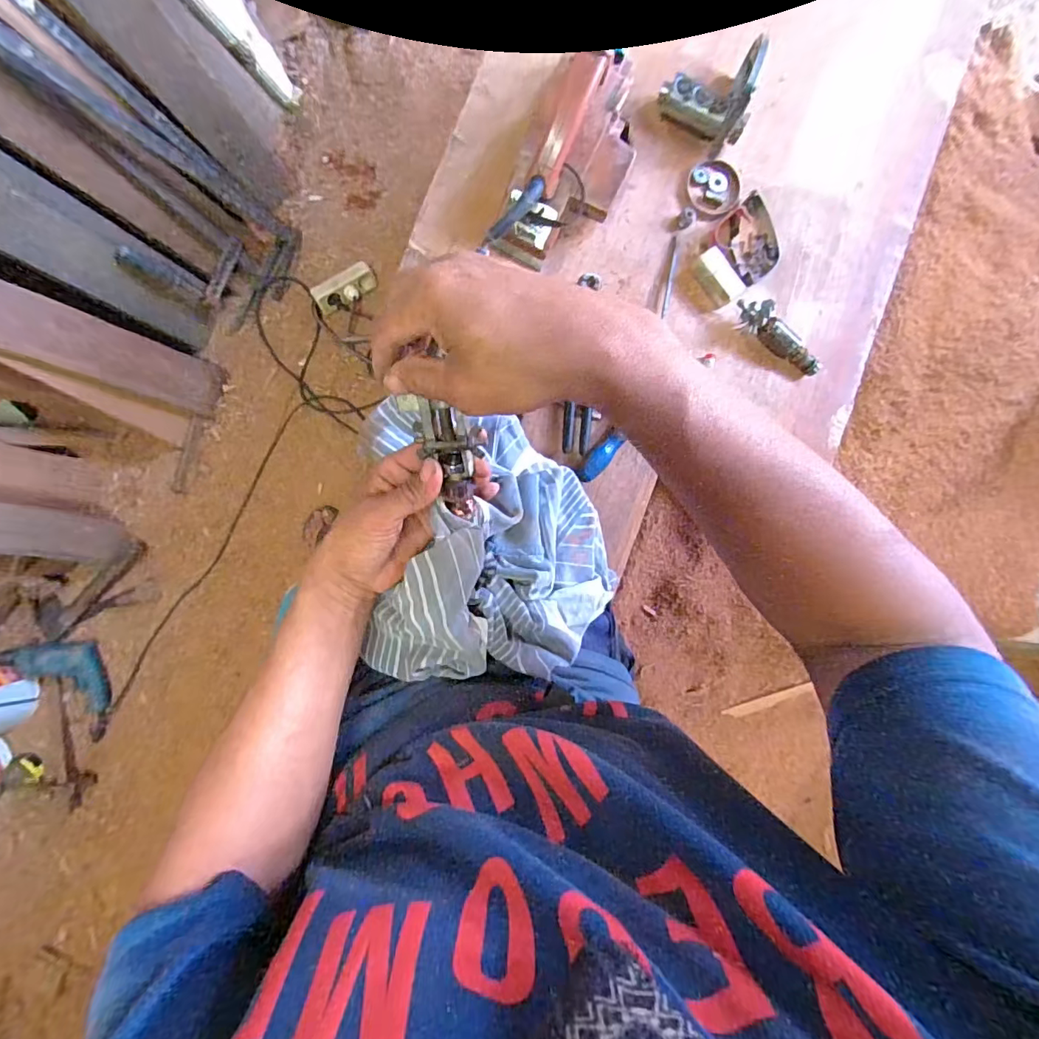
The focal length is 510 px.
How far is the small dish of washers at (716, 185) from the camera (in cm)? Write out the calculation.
Endpoints: (712, 160), (712, 218)
Actual span ≈ 7.8 cm
Span in the image = 218 - 160 = 58 px
Distance from the camera = focal length * actual span / span in the image = 510 * 7.8 / 58 = 68.6 cm
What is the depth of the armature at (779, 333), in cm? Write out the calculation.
Endpoints: (744, 300), (814, 375)
Actual span ≈ 13.4 cm
Span in the image = sqrt((814 - 744)^2 + (375 - 300)^2) = 103 px
Distance from the camera = focal length * actual span / span in the image = 510 * 13.4 / 103 = 66.3 cm
